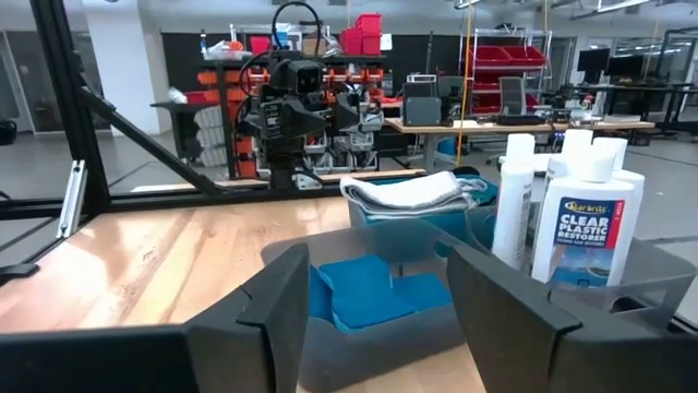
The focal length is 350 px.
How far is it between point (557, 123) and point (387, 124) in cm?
118.8

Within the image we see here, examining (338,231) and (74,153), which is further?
(74,153)

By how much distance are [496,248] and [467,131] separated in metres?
2.09

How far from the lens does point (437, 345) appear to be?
31.8 cm

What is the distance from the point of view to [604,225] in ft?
1.00

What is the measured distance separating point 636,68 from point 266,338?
6.58 meters

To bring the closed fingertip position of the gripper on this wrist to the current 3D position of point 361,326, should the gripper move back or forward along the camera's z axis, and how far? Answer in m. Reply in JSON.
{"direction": "forward", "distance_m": 0.173}

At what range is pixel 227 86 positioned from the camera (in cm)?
252.9

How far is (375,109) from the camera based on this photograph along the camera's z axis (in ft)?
7.98

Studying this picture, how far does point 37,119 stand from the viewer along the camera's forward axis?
14.760 ft

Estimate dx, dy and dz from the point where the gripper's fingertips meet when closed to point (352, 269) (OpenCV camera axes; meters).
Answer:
(-0.009, 0.054, 0.257)

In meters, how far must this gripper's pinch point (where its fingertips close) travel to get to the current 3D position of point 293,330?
0.04

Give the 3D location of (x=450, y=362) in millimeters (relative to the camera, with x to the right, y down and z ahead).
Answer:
(90, 147, 314)

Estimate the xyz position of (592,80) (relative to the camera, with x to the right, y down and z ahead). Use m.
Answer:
(3.334, -1.639, 4.812)

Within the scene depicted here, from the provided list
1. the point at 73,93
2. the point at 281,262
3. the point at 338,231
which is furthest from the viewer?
the point at 73,93

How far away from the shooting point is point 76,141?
2.101ft

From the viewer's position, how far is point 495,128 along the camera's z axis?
2362 mm

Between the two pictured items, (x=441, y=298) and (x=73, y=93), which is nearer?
(x=441, y=298)

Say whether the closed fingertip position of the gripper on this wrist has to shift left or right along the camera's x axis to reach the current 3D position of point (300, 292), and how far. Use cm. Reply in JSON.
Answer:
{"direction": "left", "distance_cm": 2.3}

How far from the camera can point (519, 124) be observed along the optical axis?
7.938ft

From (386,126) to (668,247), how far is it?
2.08 m

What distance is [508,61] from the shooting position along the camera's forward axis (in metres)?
4.55

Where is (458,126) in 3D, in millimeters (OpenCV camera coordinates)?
(729, -495, 2386)

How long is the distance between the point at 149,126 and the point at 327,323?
503.2 centimetres

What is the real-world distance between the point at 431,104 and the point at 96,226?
2146 millimetres

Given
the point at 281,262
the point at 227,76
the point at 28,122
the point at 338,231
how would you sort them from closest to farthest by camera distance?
the point at 281,262 → the point at 338,231 → the point at 227,76 → the point at 28,122

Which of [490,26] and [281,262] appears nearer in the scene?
[281,262]
